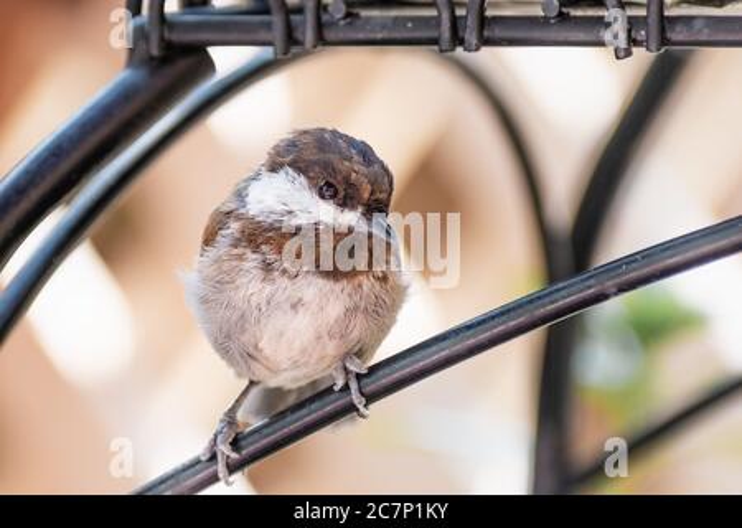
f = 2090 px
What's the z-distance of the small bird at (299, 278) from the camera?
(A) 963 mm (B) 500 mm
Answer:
B
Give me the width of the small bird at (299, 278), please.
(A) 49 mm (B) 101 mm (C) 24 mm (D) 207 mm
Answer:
A
